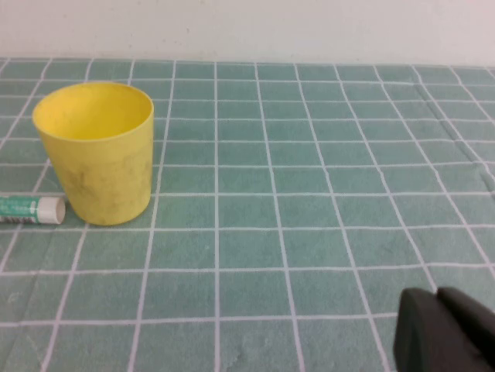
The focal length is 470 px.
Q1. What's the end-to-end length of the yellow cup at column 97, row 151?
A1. Roughly 10.6 cm

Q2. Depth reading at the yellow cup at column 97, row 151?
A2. Roughly 30.2 cm

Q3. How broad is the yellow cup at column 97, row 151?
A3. Roughly 7.1 cm

